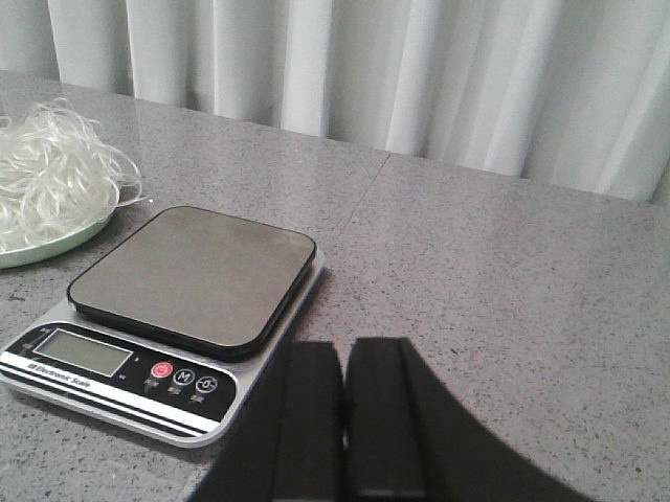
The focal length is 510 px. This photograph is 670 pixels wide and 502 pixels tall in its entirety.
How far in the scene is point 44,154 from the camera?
1.369ft

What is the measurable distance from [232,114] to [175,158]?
0.542ft

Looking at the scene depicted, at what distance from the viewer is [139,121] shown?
0.694 meters

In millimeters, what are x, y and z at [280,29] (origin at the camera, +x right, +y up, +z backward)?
(-69, 280, -694)

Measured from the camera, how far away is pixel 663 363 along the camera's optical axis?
15.18 inches

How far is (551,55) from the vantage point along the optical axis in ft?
1.917

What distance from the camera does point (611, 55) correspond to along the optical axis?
592 millimetres

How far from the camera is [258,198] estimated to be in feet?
1.792

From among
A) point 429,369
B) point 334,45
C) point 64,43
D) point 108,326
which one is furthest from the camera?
point 64,43

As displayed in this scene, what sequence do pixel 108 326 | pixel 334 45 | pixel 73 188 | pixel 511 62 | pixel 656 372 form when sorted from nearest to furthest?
pixel 108 326, pixel 656 372, pixel 73 188, pixel 511 62, pixel 334 45

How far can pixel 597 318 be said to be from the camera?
42.4cm

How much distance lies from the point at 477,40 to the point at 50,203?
49.1 centimetres

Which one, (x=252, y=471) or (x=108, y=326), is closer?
(x=252, y=471)

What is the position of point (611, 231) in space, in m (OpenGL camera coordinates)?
(0.300, 0.008, -0.557)

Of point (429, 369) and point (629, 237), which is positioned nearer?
point (429, 369)

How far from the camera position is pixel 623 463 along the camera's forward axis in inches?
12.09

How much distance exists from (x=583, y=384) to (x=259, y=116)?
0.561m

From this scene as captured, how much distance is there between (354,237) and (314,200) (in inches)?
3.23

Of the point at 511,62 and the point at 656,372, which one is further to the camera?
the point at 511,62

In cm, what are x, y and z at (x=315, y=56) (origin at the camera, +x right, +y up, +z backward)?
(-2.0, 23.3, -66.2)

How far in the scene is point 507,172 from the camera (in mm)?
664

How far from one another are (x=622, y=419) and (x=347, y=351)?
183mm

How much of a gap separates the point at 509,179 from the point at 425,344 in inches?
13.81
